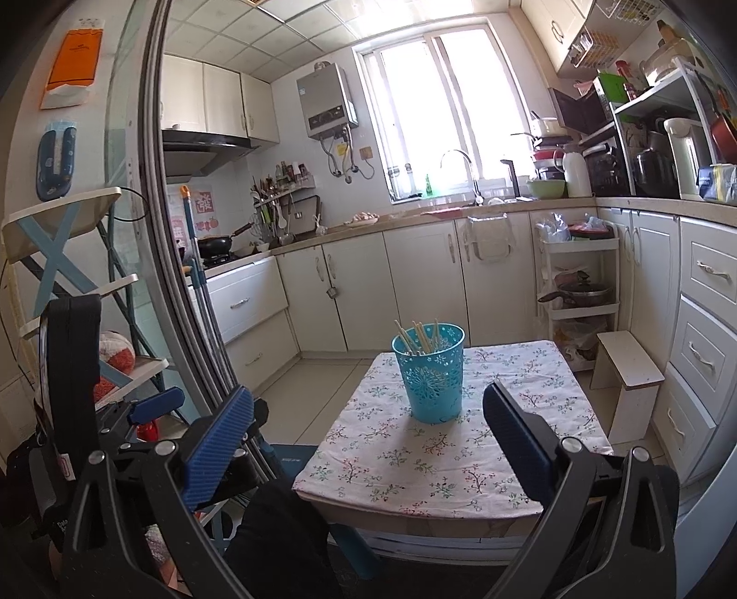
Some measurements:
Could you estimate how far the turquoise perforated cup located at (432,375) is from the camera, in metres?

~0.451 metres.

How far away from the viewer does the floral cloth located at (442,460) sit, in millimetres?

~397 millimetres.

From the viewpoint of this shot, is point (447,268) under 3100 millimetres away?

Yep.

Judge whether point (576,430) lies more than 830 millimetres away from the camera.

Nope.

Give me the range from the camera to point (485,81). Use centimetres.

~136.5 centimetres.

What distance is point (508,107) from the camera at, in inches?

~54.5 inches.

